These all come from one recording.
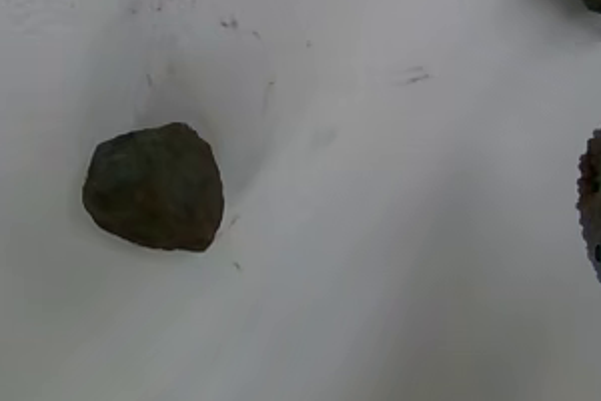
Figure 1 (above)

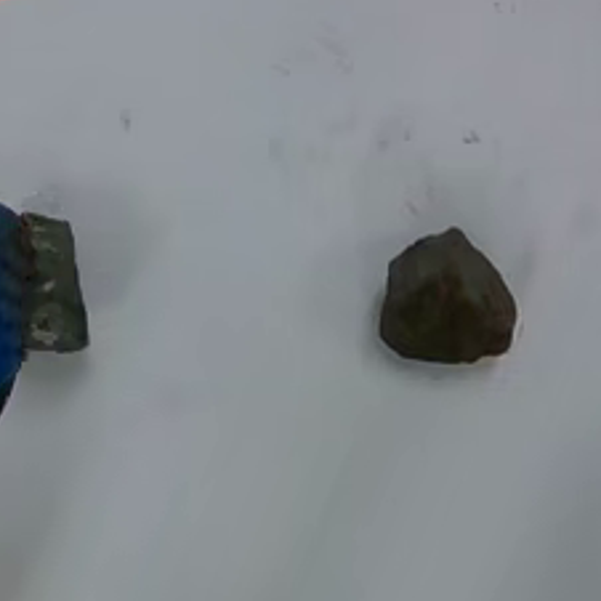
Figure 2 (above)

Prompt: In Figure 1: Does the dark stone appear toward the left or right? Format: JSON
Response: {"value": "left"}

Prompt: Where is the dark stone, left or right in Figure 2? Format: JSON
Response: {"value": "right"}

